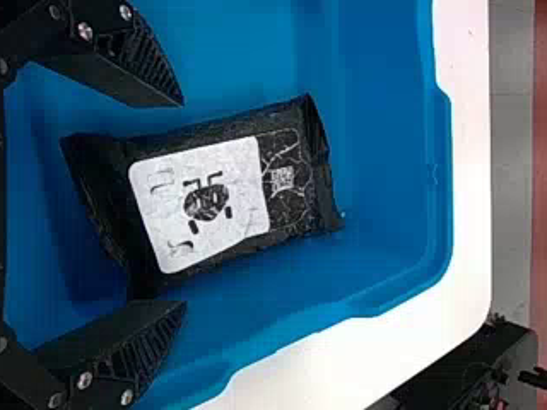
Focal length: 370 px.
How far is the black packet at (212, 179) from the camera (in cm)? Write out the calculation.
Actual span ≈ 13.3 cm
Endpoints: (94, 223), (325, 138)
Span in the image = sqrt((325 - 94)^2 + (223 - 138)^2) = 246 px
Distance from the camera = focal length * actual span / span in the image = 370 * 13.3 / 246 = 20.0 cm
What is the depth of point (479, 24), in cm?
37.7
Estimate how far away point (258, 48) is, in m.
0.239
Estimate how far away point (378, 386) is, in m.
0.337
